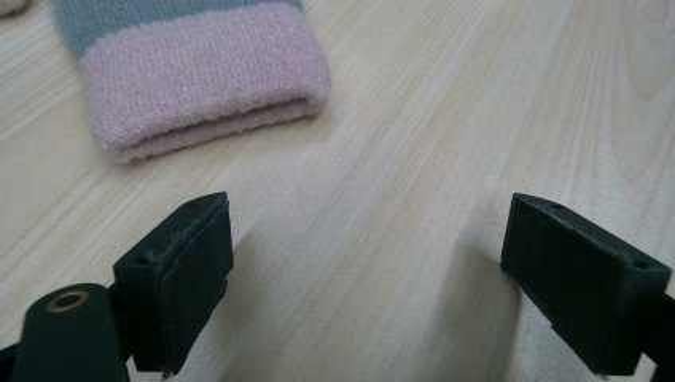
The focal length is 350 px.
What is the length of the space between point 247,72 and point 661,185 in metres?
0.14

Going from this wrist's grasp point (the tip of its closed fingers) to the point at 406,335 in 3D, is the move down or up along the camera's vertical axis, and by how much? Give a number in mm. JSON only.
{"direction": "down", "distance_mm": 32}

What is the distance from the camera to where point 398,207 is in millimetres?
112

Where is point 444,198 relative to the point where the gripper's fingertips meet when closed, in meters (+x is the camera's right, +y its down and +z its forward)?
(0.026, -0.005, 0.000)

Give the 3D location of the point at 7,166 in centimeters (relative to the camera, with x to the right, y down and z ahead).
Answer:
(-11.4, -0.9, 11.8)

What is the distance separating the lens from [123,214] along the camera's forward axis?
11.0 cm

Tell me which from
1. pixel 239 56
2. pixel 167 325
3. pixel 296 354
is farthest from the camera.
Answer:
pixel 239 56

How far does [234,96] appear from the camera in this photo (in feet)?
0.36

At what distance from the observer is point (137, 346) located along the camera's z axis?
0.06 m

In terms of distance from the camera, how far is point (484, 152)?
122mm

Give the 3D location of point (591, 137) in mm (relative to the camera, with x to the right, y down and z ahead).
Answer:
(93, -20, 125)

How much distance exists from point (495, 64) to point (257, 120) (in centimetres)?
10.0

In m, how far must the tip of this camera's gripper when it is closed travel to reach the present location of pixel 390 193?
0.01

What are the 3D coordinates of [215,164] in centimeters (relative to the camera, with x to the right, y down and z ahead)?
(-4.2, -0.9, 11.9)

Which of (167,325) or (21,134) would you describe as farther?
(21,134)

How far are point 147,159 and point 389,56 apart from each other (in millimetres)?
102

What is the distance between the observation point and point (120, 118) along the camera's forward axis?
10.6 cm

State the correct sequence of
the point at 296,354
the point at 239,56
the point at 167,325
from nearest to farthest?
1. the point at 167,325
2. the point at 296,354
3. the point at 239,56

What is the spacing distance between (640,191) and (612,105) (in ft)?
0.12

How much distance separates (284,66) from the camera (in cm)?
11.5

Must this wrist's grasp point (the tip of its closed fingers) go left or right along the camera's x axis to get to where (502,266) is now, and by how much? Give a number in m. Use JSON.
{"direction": "right", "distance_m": 0.039}

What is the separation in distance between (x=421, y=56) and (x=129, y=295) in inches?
5.26

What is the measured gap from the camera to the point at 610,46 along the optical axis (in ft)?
0.49

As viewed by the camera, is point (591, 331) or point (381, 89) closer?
point (591, 331)

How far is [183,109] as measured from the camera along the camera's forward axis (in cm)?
10.8

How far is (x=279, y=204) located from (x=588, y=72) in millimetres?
136

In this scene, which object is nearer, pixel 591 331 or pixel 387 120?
pixel 591 331
